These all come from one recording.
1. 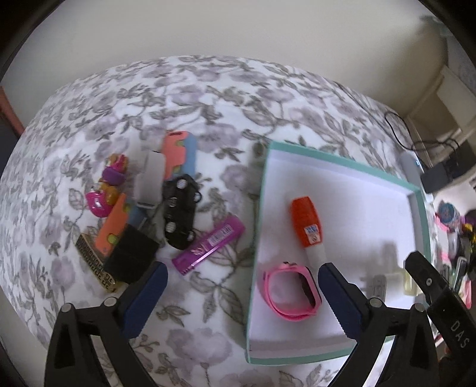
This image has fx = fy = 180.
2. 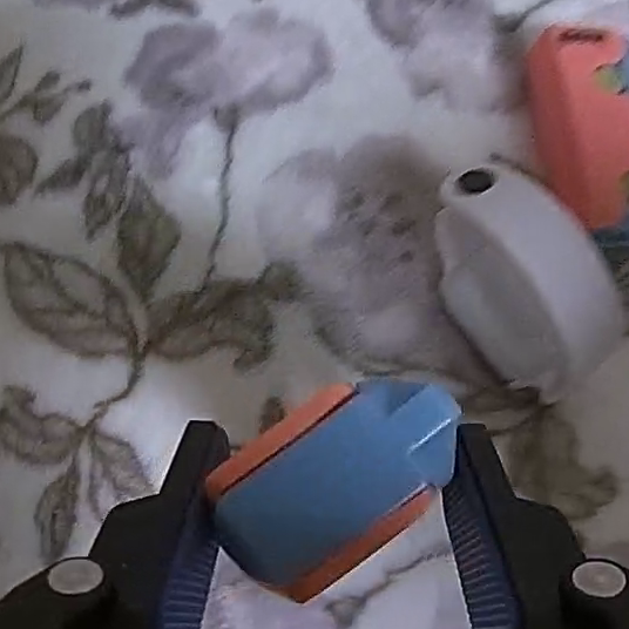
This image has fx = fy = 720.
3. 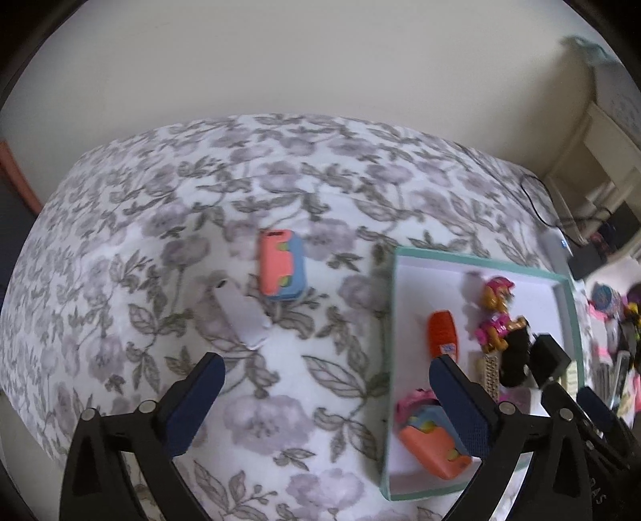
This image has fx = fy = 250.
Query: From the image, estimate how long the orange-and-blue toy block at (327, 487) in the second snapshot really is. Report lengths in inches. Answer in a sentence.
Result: I make the orange-and-blue toy block at (327, 487) in the second snapshot about 1.5 in.
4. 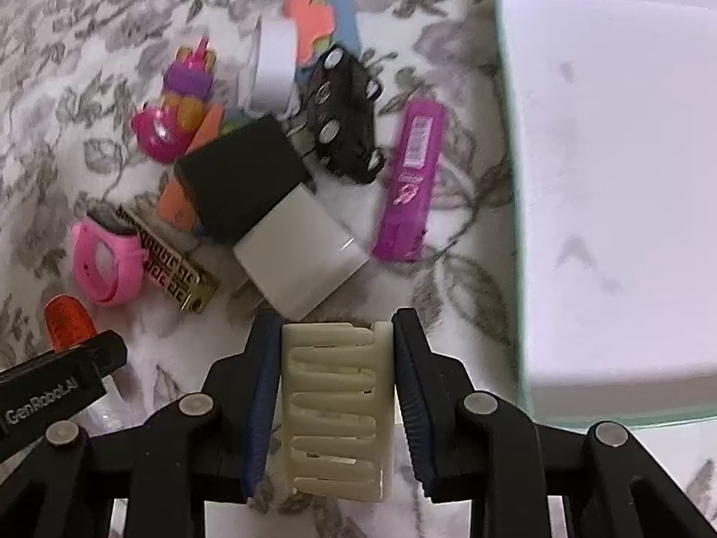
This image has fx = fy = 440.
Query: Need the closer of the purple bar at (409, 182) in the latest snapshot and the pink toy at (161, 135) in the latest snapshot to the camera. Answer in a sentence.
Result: The purple bar sits closer.
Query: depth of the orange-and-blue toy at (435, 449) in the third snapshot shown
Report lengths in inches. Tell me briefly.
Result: Close to 5.6 in.
